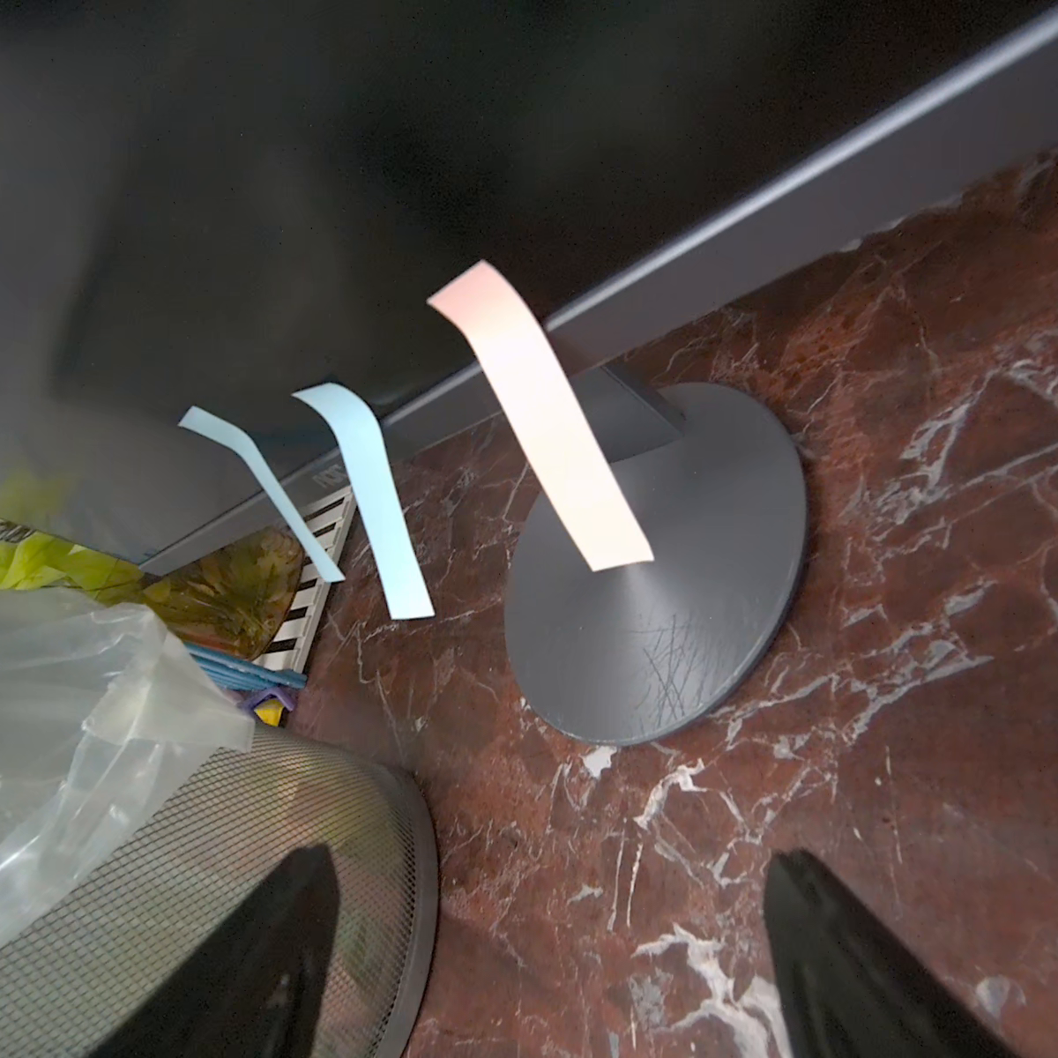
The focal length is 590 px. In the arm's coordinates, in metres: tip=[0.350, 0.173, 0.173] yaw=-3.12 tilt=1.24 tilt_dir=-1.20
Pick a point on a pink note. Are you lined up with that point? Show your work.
Pink note: at (542, 428)
Spot straight below the gripper: (916, 938)
Error right in the picture ≈ 0.004 m
Error up in the picture ≈ 0.085 m
Picture right, in the arm's axes = (cos(yaw), sin(yaw)) = (cos(-3.12), sin(-3.12)) = (-1.000, -0.022)
Picture up, in the arm's axes = (-sin(yaw), cos(yaw)) = (0.022, -1.000)
Move = error right · picture right + error up · picture up = 0.004 · (-1.000, -0.022) + 0.085 · (0.022, -1.000) = (-0.002, -0.085) m
Goal = tip + move = (0.350, 0.173) + (-0.002, -0.085) = (0.348, 0.088) m
Length of the move = √((-0.002)² + (-0.085)²) = 0.085 m
Lined up (within 0.02 m)? 0.085 ≥ 0.02, so no
